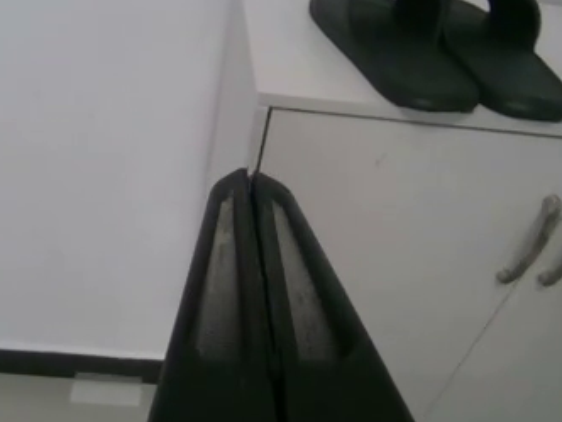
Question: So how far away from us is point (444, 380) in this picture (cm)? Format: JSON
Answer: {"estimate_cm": 48.4}

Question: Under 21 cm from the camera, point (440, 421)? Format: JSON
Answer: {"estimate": false}

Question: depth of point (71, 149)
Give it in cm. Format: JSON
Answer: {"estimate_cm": 54.4}

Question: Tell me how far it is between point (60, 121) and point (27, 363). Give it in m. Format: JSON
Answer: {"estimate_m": 0.390}

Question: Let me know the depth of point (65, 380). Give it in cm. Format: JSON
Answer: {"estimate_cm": 75.5}

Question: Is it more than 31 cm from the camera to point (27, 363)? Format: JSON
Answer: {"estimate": true}

